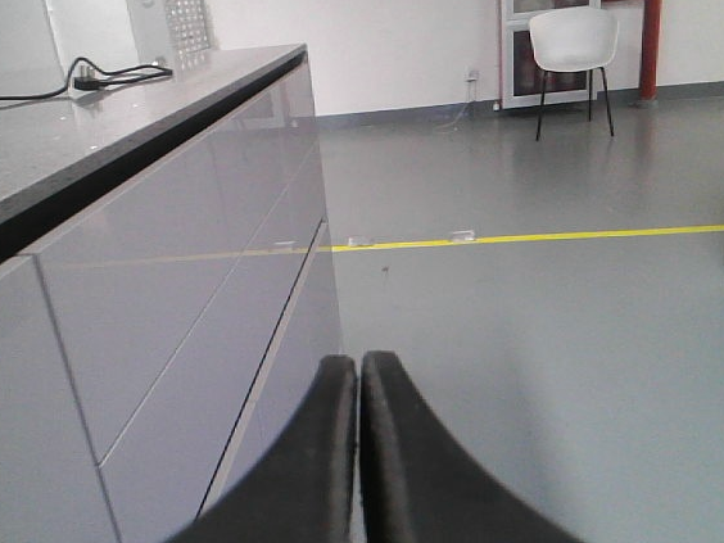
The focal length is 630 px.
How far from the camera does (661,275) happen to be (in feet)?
7.362

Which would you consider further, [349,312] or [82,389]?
[349,312]

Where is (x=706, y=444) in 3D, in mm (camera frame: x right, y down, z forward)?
(777, 390, 1462)

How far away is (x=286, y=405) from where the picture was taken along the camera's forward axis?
3.752 ft

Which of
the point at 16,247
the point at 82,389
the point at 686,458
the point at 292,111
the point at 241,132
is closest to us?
the point at 16,247

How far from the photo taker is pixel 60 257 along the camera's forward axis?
482mm

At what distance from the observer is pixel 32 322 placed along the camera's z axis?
1.464ft

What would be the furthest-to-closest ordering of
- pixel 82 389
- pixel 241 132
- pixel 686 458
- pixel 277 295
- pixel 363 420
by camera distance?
1. pixel 686 458
2. pixel 277 295
3. pixel 241 132
4. pixel 82 389
5. pixel 363 420

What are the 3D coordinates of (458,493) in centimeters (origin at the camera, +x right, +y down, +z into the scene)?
(1.1, 2.6, 7.6)

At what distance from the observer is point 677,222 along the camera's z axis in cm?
267.6

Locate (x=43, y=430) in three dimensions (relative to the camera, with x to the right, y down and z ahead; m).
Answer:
(-0.225, 0.112, 0.453)

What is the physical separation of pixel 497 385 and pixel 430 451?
171.6 cm

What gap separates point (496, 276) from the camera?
7.752ft

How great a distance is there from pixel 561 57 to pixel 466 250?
85.51 inches

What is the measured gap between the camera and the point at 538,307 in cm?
211.9

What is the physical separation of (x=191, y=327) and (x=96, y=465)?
223mm

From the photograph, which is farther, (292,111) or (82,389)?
(292,111)

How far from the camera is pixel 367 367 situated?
11.5cm

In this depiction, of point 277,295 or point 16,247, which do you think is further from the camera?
point 277,295

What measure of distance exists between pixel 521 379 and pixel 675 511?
52.6 cm

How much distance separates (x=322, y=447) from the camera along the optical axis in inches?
3.34

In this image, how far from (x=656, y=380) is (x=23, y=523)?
5.316ft

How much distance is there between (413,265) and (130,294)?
2004 millimetres
